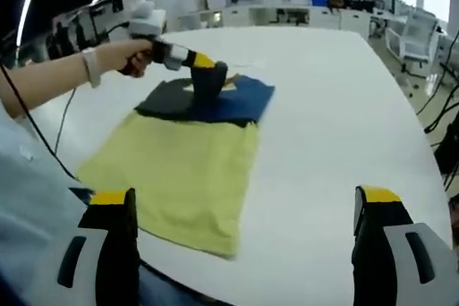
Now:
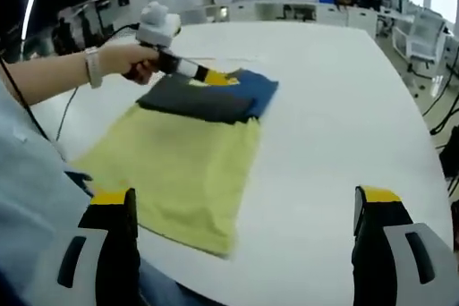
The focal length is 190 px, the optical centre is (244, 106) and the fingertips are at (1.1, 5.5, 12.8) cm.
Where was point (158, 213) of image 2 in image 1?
[162, 218]
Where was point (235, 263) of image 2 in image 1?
[239, 264]
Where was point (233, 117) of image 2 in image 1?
[231, 122]
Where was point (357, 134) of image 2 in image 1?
[353, 136]
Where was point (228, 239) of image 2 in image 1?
[231, 240]
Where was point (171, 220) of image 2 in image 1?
[175, 224]
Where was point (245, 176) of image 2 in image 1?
[246, 179]
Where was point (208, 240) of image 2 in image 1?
[212, 242]
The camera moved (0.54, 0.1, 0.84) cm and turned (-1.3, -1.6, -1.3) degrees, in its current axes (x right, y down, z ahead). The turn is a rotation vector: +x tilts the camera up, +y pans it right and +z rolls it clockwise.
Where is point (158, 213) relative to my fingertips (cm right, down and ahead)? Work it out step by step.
Same point in image 1: (162, 218)
Lens distortion: too large to triangulate
Depth by eye ≈ 21.3 cm
Right of the camera ≈ -11.8 cm
Down from the camera ≈ 14.7 cm
Offset = (right, down, depth) - fingertips = (-11.8, 14.7, 21.3) - (1.1, 5.5, 12.8) = (-12.9, 9.2, 8.5) cm
If I closed now, would that point be between the fingertips? no
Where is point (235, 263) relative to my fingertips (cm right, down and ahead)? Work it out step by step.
Same point in image 1: (239, 264)
Lens distortion: too large to triangulate
Depth by eye ≈ 15.8 cm
Right of the camera ≈ -0.9 cm
Down from the camera ≈ 17.5 cm
Offset = (right, down, depth) - fingertips = (-0.9, 17.5, 15.8) - (1.1, 5.5, 12.8) = (-2.0, 12.0, 3.0) cm
If I closed now, would that point be between the fingertips? no
